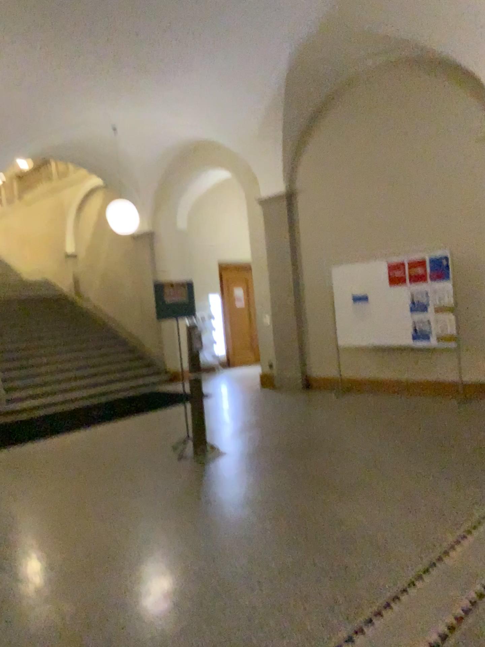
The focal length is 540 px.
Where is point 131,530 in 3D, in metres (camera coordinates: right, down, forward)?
(-0.74, 1.43, 3.61)

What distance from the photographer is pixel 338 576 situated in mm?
2820

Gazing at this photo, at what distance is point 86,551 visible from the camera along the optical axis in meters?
3.35

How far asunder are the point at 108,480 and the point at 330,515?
209 cm

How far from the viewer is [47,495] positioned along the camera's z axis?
4.43 meters

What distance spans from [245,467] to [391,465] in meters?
1.25

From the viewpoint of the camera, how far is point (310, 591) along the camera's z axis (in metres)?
2.69

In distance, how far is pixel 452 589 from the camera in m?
2.65

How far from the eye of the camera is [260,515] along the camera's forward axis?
369 centimetres

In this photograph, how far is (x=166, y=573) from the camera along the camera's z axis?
2986mm

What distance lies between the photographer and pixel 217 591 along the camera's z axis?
2762 mm

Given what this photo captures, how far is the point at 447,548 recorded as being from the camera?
3.04 m

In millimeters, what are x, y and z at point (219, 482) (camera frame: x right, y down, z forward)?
(-178, 1365, 4430)

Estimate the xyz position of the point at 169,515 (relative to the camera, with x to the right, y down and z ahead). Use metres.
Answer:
(-0.51, 1.41, 3.82)
